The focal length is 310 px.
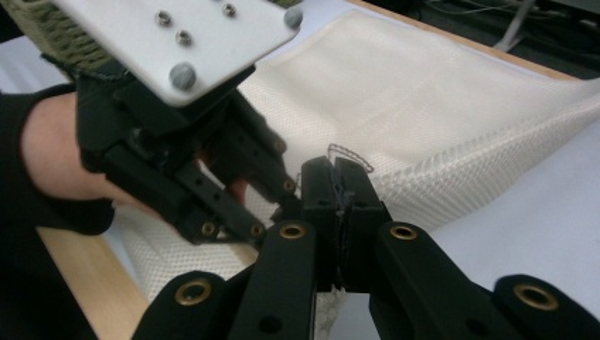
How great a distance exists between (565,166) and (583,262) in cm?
10.0

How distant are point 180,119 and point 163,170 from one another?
3.0 centimetres

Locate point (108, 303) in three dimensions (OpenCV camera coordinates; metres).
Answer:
(-0.160, 0.112, 0.255)

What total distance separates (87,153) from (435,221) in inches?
7.77

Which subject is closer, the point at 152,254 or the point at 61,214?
the point at 61,214

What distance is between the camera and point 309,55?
1.379 ft

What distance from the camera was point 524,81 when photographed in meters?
0.374

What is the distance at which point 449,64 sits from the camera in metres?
0.399

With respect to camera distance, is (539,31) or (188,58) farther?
(539,31)

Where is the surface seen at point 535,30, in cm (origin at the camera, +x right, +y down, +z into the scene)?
(120.8, -71.1, 156.1)

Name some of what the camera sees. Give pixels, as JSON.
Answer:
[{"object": "mesh bag", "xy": [453, 106]}]

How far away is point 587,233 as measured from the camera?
25.5 cm

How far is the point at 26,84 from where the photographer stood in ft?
1.339

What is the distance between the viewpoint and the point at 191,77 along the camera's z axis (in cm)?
8.6

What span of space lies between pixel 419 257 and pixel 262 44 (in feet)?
0.261

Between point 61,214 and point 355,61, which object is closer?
point 61,214

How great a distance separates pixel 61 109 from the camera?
0.533ft

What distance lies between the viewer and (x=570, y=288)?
0.230 metres
